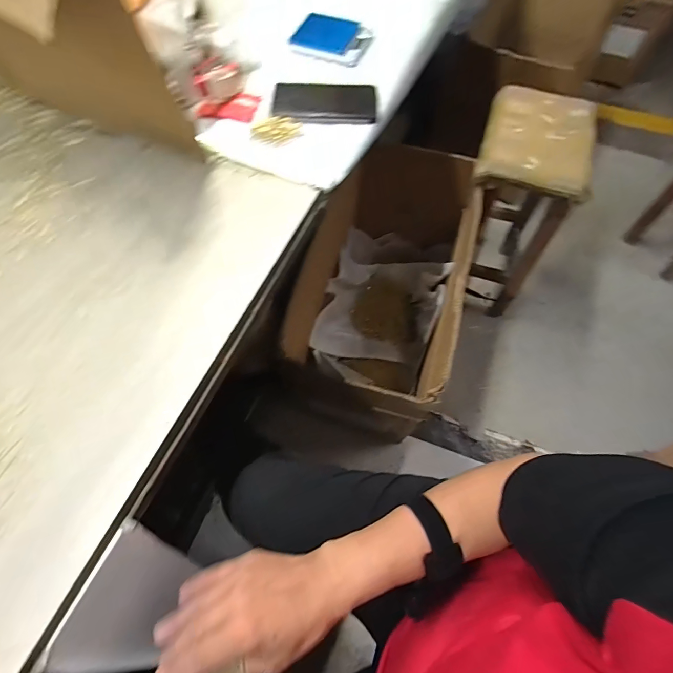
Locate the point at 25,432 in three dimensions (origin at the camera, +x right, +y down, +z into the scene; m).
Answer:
(-0.318, 0.098, 0.383)

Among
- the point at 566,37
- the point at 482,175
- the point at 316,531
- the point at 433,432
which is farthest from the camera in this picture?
the point at 566,37

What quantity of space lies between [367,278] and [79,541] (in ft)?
3.240

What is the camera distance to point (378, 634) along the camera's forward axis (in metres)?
0.464

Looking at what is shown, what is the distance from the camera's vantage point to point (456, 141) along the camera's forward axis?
135.9cm

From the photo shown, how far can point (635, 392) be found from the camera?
1.263m

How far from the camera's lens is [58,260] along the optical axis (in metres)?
0.460

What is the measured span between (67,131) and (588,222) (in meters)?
1.549

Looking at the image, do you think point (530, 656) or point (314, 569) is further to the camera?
point (314, 569)

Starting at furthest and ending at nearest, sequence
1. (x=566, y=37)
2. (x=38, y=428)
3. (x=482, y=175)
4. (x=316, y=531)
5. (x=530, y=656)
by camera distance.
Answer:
(x=566, y=37) > (x=482, y=175) > (x=316, y=531) > (x=38, y=428) > (x=530, y=656)

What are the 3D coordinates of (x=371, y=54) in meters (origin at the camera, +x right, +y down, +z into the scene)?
(0.060, -0.484, 0.642)

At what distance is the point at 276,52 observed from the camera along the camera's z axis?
2.088ft

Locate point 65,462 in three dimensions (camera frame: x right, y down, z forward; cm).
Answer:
(-26.9, 12.5, 37.2)

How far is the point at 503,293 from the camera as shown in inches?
46.81

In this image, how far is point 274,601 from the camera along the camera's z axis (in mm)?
278

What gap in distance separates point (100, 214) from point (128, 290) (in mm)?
125

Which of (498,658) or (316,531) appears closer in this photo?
(498,658)

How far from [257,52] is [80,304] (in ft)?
1.685

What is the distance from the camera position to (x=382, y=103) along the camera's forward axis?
58.4 cm

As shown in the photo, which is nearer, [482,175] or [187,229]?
[187,229]

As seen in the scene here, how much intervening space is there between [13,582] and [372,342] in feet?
2.914

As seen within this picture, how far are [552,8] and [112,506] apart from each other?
187.7 cm

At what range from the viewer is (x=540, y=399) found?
117.9 centimetres
